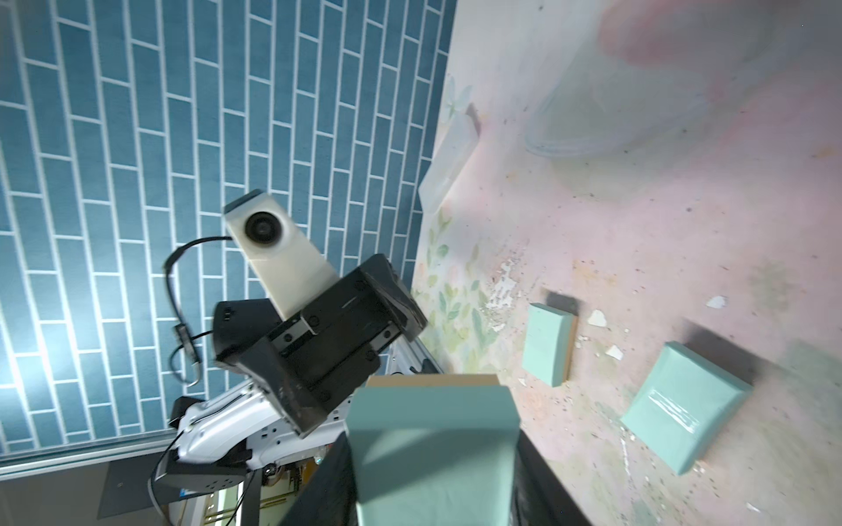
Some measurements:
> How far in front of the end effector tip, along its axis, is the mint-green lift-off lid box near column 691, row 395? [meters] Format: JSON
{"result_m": 0.099}
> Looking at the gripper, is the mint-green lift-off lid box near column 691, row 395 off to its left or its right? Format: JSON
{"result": "right"}
